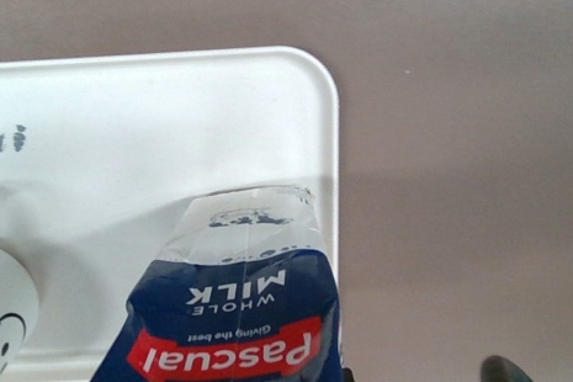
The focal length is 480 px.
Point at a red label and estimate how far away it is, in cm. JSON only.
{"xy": [160, 360], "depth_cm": 12.7}
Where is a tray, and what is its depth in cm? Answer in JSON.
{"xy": [70, 160], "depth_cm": 29.6}
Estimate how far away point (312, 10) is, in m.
0.27
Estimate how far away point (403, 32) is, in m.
0.28
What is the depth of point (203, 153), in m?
0.30
